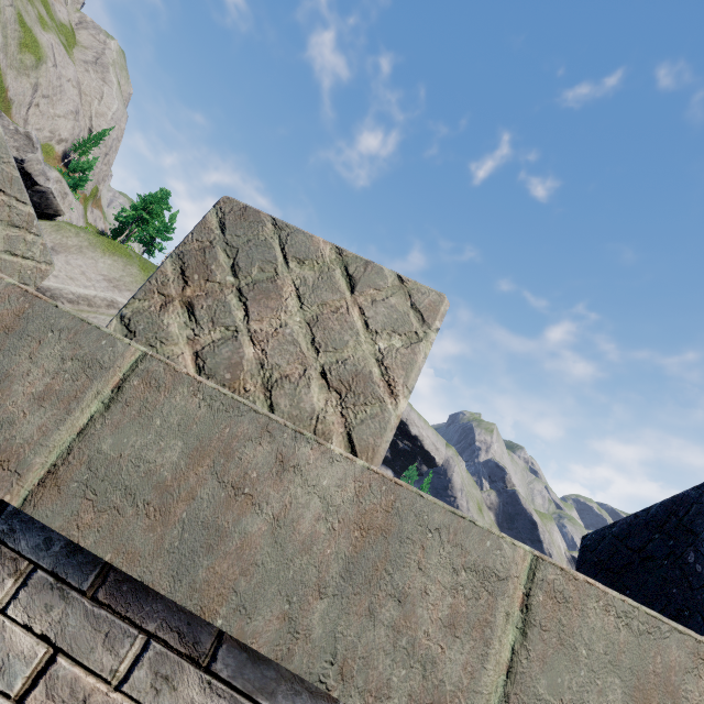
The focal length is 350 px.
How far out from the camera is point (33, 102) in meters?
48.3

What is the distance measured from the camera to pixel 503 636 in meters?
0.94

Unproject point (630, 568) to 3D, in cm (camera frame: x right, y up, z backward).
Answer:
(162, -125, -204)

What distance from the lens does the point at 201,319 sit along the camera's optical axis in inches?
63.0

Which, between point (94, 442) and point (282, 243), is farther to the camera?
point (282, 243)

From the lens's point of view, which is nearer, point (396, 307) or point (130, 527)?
point (130, 527)

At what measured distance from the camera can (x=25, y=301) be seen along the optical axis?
3.87ft

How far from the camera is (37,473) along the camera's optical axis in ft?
3.25

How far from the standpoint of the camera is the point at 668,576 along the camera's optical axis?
182cm

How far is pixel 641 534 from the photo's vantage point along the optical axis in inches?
81.8

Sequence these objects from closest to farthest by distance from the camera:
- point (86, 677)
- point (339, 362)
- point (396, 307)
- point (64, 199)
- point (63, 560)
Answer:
point (86, 677), point (63, 560), point (339, 362), point (396, 307), point (64, 199)

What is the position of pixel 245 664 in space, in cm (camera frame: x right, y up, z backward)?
(-28, -82, -92)

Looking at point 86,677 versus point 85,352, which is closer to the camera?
point 86,677

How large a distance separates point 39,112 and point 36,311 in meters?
72.5

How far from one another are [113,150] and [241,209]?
280ft

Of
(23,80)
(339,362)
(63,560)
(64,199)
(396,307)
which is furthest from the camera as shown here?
(23,80)

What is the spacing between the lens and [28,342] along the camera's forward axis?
3.70ft

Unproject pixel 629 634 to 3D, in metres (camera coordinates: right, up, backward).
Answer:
(0.76, -0.77, -0.96)

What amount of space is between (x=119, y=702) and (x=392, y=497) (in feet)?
2.77

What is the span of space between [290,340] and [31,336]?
888 millimetres

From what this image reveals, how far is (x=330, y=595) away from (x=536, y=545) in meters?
99.2

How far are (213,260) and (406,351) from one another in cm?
104

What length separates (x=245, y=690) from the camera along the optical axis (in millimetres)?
905
